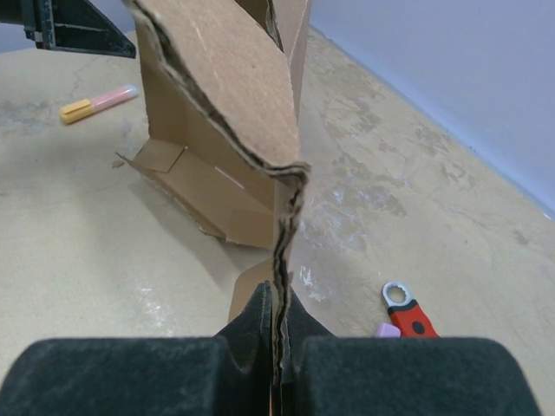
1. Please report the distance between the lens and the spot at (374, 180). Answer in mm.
It's about 520 millimetres away.
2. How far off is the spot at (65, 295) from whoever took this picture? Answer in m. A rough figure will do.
0.38 metres from the camera.
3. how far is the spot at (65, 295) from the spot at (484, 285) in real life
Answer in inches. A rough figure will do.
18 inches
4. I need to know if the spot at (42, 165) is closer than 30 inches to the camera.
Yes
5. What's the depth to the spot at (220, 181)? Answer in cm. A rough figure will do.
The camera is 49 centimetres from the spot at (220, 181).
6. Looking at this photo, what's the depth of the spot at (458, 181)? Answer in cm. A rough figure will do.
That's 53 centimetres.
